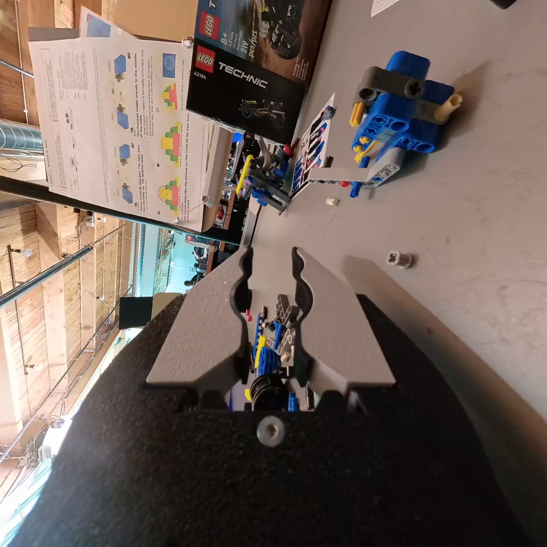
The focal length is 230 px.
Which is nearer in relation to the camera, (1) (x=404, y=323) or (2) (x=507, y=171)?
(2) (x=507, y=171)

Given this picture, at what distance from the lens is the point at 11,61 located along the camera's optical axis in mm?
2769

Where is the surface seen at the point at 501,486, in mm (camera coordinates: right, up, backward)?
(62, -58, -62)

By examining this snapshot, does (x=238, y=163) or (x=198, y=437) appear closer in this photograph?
(x=198, y=437)

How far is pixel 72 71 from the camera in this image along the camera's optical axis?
0.424m

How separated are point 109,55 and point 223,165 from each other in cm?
26.4

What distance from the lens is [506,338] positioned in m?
0.067

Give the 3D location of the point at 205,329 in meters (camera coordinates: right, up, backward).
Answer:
(-0.023, -0.019, -0.079)

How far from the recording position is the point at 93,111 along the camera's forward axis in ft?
1.416

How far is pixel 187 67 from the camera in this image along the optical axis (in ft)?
1.180

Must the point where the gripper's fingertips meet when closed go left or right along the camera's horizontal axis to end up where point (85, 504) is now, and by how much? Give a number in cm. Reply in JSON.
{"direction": "left", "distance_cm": 3.3}

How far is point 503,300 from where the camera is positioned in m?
0.069

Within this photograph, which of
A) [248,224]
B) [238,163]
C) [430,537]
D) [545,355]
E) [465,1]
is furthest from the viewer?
[248,224]

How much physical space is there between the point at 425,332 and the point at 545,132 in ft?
0.233

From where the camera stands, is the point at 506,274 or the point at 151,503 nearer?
the point at 151,503

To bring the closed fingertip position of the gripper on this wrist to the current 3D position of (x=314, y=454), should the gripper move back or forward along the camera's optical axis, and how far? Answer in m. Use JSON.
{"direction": "back", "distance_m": 0.106}

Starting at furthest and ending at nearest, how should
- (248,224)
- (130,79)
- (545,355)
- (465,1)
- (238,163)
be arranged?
(248,224)
(130,79)
(238,163)
(465,1)
(545,355)

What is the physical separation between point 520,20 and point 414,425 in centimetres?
13.4

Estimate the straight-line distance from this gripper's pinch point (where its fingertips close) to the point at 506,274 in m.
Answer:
0.110

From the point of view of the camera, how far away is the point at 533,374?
60 millimetres

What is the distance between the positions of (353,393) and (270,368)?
17.0 centimetres

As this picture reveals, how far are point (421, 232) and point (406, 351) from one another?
0.056 meters

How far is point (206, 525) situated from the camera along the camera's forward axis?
0.038 metres

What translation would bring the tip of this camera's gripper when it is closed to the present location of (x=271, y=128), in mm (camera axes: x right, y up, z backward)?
(-2, 178, -152)

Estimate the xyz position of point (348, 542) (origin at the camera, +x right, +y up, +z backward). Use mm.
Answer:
(12, -43, -37)

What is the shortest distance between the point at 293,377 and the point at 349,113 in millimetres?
216

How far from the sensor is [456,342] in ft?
0.260
